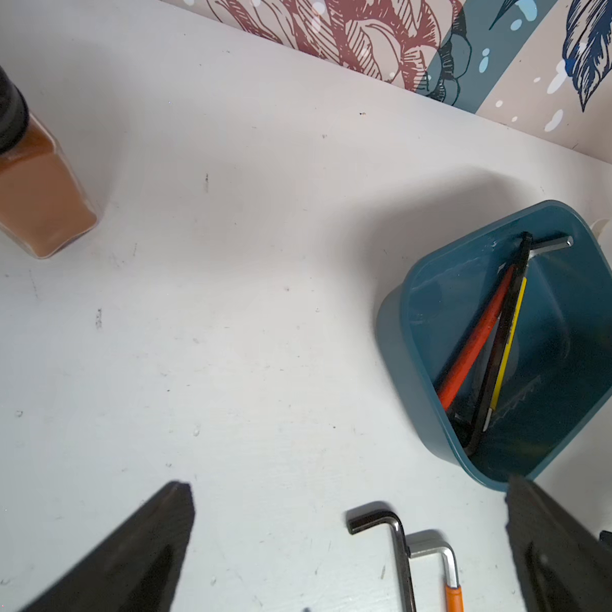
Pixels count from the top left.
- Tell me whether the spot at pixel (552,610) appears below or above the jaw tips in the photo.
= below
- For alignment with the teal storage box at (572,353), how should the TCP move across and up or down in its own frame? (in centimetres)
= 23.4 right / 12.3 down
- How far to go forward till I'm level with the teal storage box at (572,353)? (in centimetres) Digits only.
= 23.5
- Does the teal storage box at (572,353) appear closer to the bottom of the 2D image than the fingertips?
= no
